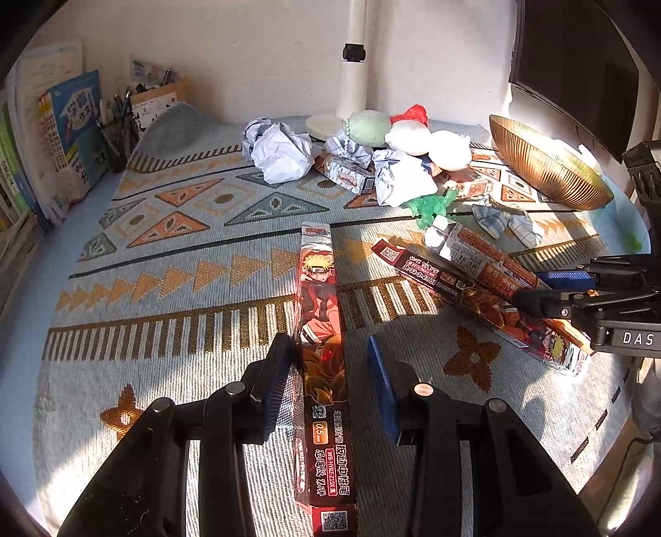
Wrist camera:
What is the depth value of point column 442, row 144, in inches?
The camera is 6.7 in from point column 442, row 144.

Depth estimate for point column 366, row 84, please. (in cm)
Roughly 30.5 cm.

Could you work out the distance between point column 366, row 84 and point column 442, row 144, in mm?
Estimated: 232 mm.

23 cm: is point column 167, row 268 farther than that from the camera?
No.

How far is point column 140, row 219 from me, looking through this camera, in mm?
Around 198 mm.

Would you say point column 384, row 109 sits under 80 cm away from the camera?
Yes.

